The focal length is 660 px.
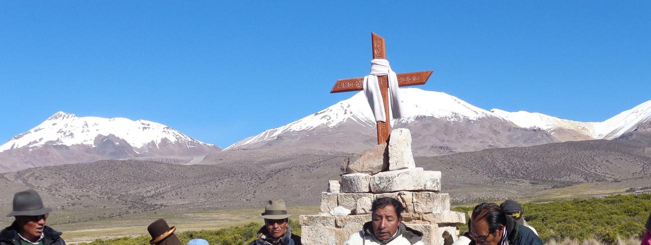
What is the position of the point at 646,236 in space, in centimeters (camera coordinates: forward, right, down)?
(473, 231, 82)

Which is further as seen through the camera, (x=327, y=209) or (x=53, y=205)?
(x=53, y=205)

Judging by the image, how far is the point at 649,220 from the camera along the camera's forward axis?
181 inches

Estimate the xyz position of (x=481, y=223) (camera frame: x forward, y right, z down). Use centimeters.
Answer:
(466, 110, 71)

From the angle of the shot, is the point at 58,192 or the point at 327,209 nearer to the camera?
the point at 327,209

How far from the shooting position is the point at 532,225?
856 inches

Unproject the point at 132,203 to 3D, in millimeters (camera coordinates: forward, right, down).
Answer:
(72688, -21292, 8999)

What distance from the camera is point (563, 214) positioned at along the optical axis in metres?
24.7

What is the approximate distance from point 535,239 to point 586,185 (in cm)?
6595

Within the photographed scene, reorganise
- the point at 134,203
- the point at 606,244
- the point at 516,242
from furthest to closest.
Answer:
the point at 134,203 > the point at 606,244 > the point at 516,242

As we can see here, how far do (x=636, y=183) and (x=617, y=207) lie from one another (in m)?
38.7

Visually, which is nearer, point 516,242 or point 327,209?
point 516,242

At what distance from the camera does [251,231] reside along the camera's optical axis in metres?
26.3

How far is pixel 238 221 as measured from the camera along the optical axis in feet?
146

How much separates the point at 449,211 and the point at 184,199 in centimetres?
6886

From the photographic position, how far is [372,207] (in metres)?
5.64

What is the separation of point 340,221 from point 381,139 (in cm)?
175

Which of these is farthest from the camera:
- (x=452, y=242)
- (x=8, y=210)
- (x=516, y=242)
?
(x=8, y=210)

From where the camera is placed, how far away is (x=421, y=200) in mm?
9328

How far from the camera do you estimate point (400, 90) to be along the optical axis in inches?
427

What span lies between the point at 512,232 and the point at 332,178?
232 feet

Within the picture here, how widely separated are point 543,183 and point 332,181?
6915 centimetres

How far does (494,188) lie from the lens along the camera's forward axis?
63562mm
